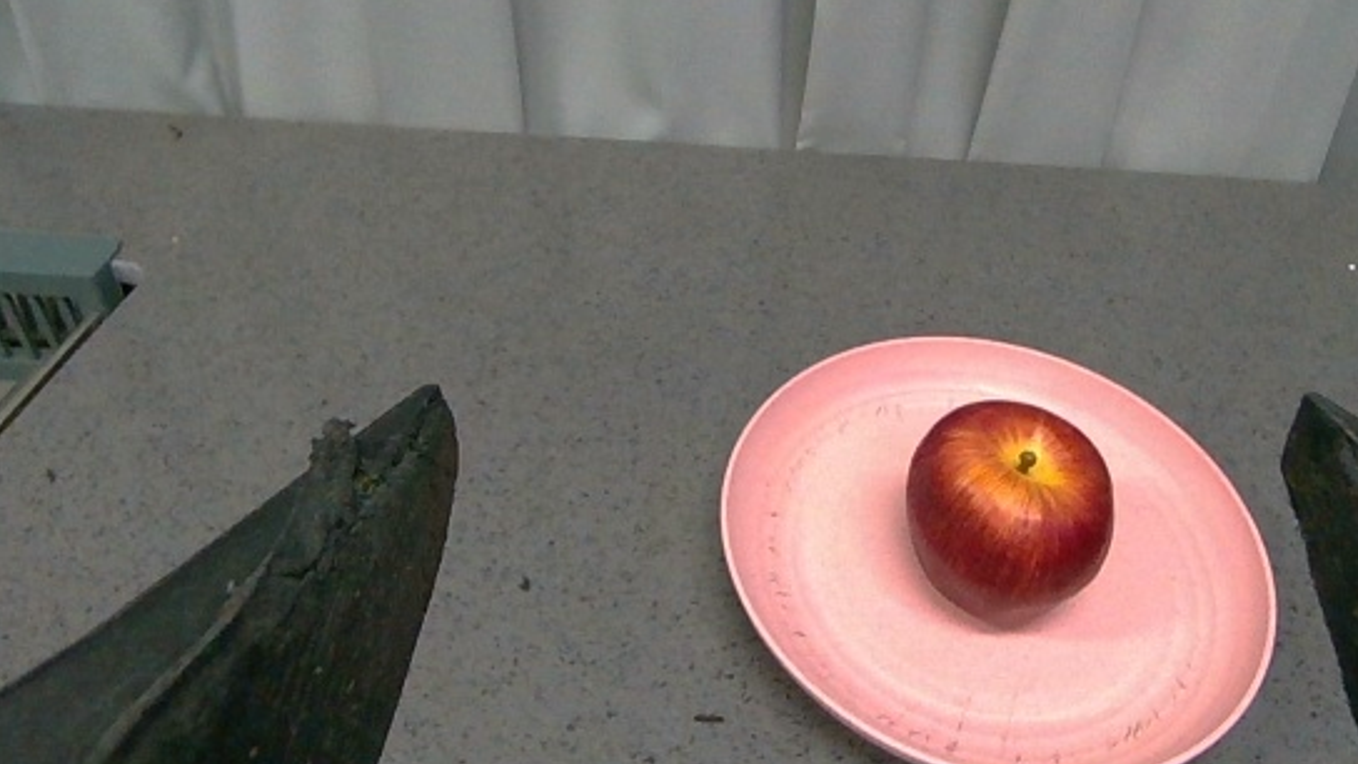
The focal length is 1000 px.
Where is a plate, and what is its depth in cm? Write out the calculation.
Pixel: (1129, 677)
Edges: (747, 429), (1250, 700)
Size in the image = √((1250 - 747)² + (700 - 429)²) = 571 px
Real size ≈ 22.1 cm
Distance = focal length × real size / size in the image = 1000 × 22.1 / 571 = 38.7 cm
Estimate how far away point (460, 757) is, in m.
0.346
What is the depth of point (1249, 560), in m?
0.407
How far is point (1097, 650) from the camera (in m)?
0.391
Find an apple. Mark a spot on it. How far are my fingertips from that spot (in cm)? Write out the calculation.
Where the fingertips would meet: pixel (870, 423), depth ≈ 10.2 cm
Apple: pixel (1007, 488), depth ≈ 36.8 cm
Ahead = object depth - fingertip depth = 36.8 - 10.2 = 26.6 cm
Right of the fingertips ≈ 7.8 cm
Down from the fingertips ≈ 7.3 cm
Distance = √(ahead² + right² + down²) = √(26.6² + 7.8² + 7.3²) = 28.7 cm
